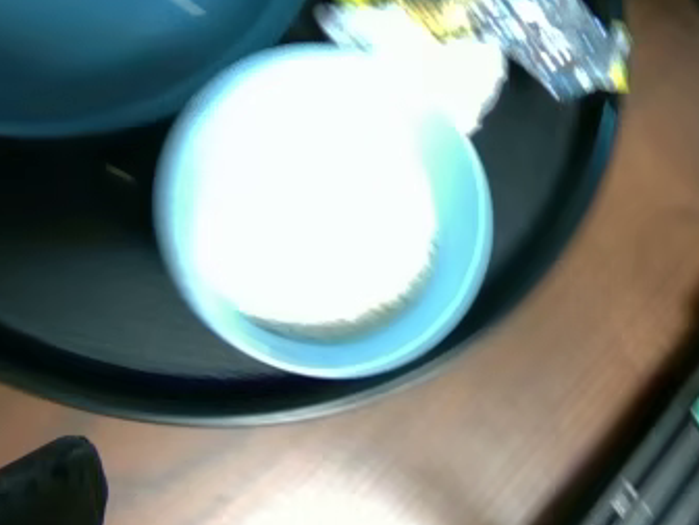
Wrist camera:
<question>Work out whether the spot at x=587, y=119 or the spot at x=298, y=409 is the more distant one.
[1] the spot at x=587, y=119
[2] the spot at x=298, y=409</question>
<answer>1</answer>
<question>Give me the depth of the spot at x=356, y=342.
[1] 37.9 inches
[2] 20.2 inches
[3] 71.2 inches
[4] 10.7 inches</question>
<answer>4</answer>
<question>Find the depth of the spot at x=498, y=53.
[1] 7.3 inches
[2] 11.8 inches</question>
<answer>2</answer>
